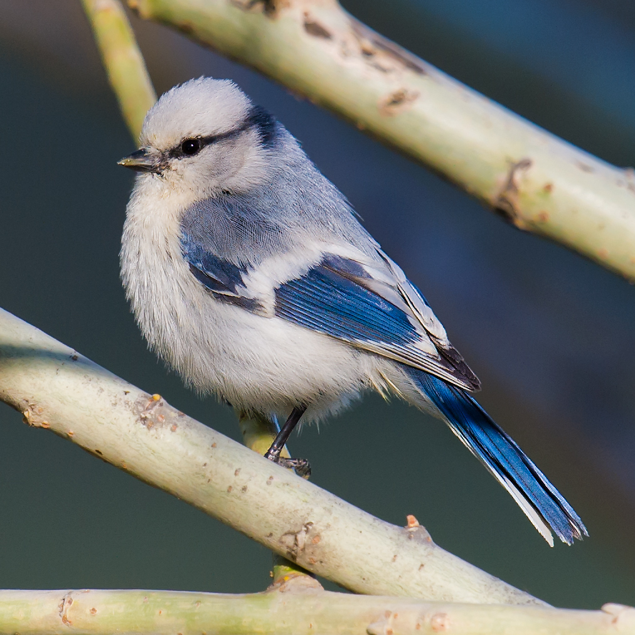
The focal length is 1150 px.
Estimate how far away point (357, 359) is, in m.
0.231
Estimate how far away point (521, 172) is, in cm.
14.5
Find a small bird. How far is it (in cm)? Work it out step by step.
Position in the image: (290, 287)
Edges: (138, 150), (573, 541)
Size in the image = √((573 - 138)² + (541 - 150)²) = 585 px
True size ≈ 11.7 cm
Distance = focal length · true size / size in the image = 1150 · 11.7 / 585 = 23.0 cm
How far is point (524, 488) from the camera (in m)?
0.217
